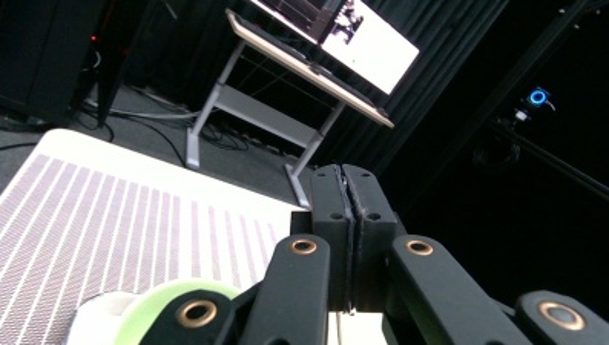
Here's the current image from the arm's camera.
Which of the spot at 487,135 and the spot at 195,72 is the camera farther from?

The spot at 195,72.

Which of the spot at 105,213 and the spot at 539,258 is the camera farther from?

The spot at 539,258.

Which of the spot at 264,247 and the spot at 522,124 is the camera farther from?

The spot at 522,124.

